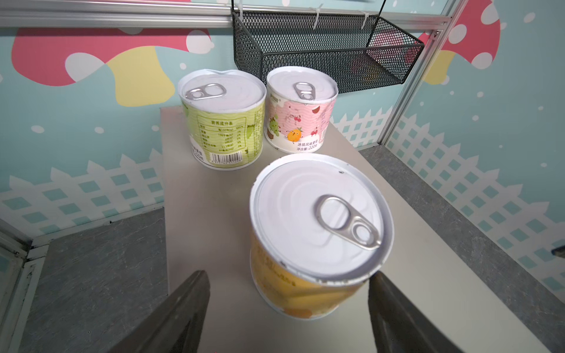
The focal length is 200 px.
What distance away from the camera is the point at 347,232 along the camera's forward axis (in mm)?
95

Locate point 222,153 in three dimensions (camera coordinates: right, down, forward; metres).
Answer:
(-0.058, -0.014, 0.180)

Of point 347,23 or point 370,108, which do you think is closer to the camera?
point 347,23

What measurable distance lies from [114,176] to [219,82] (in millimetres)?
469

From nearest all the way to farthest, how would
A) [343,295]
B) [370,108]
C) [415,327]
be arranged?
[415,327], [343,295], [370,108]

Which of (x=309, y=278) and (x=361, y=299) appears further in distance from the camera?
(x=361, y=299)

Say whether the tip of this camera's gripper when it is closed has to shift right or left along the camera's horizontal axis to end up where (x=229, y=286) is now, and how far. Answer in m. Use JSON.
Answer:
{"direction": "left", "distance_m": 0.036}

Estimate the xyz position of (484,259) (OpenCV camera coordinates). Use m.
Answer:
(0.561, 0.238, 0.559)

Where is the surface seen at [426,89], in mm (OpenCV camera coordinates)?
(510, -272, 717)

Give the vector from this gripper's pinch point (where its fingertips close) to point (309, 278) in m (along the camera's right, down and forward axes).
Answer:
(0.010, -0.011, -0.015)

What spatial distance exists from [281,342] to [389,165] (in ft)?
2.64

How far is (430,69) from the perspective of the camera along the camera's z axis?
693 mm

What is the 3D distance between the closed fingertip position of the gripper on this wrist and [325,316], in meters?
0.05

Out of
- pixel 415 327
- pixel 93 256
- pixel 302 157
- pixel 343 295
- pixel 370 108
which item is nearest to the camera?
pixel 415 327

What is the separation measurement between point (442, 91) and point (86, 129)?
0.99 m

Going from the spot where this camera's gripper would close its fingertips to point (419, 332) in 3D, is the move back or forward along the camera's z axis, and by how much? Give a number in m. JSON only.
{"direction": "back", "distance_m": 0.034}

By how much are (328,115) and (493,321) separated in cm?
19.3

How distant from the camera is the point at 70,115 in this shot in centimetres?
36.9

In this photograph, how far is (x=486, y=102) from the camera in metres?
0.58

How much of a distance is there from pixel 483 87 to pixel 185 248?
836mm

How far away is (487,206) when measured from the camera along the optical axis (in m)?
0.64

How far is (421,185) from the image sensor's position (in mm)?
735

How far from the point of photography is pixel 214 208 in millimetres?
165

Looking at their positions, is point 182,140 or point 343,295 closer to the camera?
point 343,295

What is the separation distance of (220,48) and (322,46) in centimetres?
23.6

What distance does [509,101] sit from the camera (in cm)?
53.9

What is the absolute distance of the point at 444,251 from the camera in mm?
164
